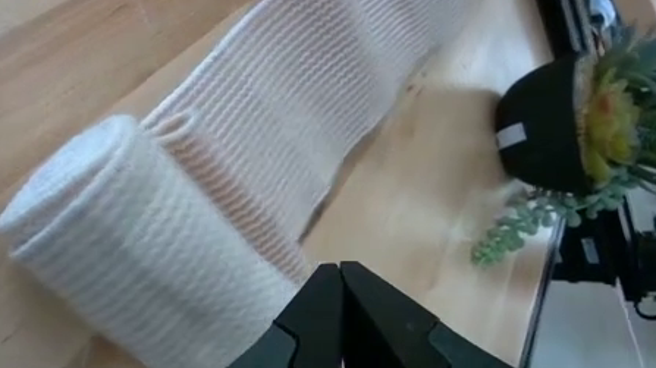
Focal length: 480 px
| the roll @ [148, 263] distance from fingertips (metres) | 0.046 |
